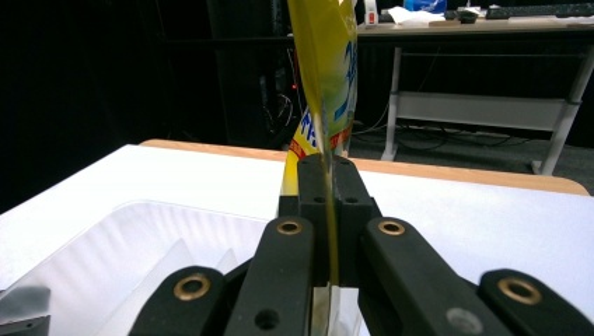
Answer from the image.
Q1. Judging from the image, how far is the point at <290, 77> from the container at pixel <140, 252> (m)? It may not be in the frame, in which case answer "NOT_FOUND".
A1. Approx. 1.80 m

